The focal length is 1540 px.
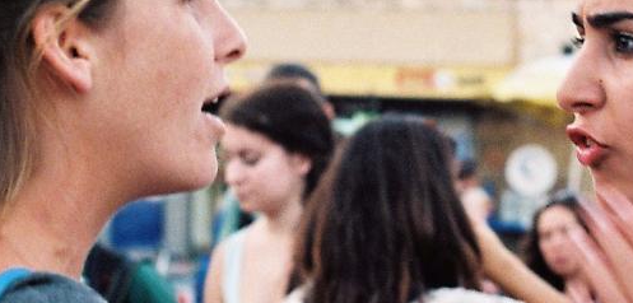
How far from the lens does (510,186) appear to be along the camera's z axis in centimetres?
1901

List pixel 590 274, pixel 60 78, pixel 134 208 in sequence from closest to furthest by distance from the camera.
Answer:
pixel 590 274
pixel 60 78
pixel 134 208

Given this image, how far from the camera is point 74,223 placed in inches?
72.1

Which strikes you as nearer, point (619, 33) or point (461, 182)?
point (619, 33)

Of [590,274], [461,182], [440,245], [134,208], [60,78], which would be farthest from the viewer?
[134,208]

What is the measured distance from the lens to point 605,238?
1.30 m

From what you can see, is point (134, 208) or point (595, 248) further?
point (134, 208)

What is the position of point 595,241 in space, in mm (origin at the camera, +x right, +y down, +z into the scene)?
(242, 78, 1320)

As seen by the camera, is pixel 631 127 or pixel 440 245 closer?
pixel 631 127

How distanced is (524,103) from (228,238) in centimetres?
1037

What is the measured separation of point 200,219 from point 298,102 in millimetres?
15346

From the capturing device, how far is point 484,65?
65.9 ft

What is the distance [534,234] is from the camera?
675 cm

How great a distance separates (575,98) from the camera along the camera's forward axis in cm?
211

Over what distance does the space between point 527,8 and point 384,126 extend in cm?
1600

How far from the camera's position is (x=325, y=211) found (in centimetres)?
440

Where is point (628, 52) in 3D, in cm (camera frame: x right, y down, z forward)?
(43, -14, 209)

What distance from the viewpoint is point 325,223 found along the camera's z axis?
4.38m

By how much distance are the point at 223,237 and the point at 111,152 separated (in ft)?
14.8

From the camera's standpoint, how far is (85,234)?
6.08 ft

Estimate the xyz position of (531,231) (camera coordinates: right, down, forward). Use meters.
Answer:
(0.96, 0.36, 6.85)

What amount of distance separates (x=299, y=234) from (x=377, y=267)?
36 cm

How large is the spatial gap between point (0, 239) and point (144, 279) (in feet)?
9.33
